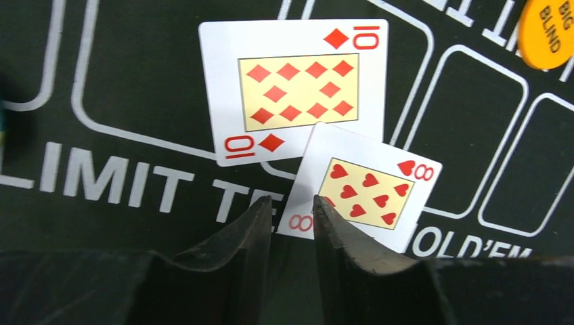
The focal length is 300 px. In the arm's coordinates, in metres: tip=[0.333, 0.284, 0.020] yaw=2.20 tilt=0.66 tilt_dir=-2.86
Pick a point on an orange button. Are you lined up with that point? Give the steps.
Orange button: pixel (547, 18)
Where the gripper would land if it went straight down: (284, 213)
Gap right in the image ≈ 0.148 m
Gap up in the image ≈ 0.104 m
Image right, in the arm's axes = (cos(yaw), sin(yaw)) = (cos(2.20), sin(2.20)) = (-0.589, 0.808)
Image up, in the arm's axes = (-sin(yaw), cos(yaw)) = (-0.808, -0.589)
Move = gap right · image right + gap up · image up = 0.148 · (-0.589, 0.808) + 0.104 · (-0.808, -0.589) = (-0.171, 0.058) m
Goal = tip + move = (0.333, 0.284) + (-0.171, 0.058) = (0.162, 0.342) m
Length of the move = √((-0.171)² + 0.058²) = 0.181 m
Lined up (within 0.02 m)? 0.181 ≥ 0.02, so no
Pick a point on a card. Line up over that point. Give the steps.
Card: pixel (296, 71)
Where the gripper would land if it went straight down: (284, 213)
Gap right in the image ≈ 0.003 m
Gap up in the image ≈ 0.071 m
Image right, in the arm's axes = (cos(yaw), sin(yaw)) = (cos(2.20), sin(2.20)) = (-0.589, 0.808)
Image up, in the arm's axes = (-sin(yaw), cos(yaw)) = (-0.808, -0.589)
Move = gap right · image right + gap up · image up = 0.003 · (-0.589, 0.808) + 0.071 · (-0.808, -0.589) = (-0.059, -0.039) m
Goal = tip + move = (0.333, 0.284) + (-0.059, -0.039) = (0.274, 0.245) m
Length of the move = √((-0.059)² + (-0.039)²) = 0.071 m
Already lined up (within 0.02 m)? 0.071 ≥ 0.02, so no
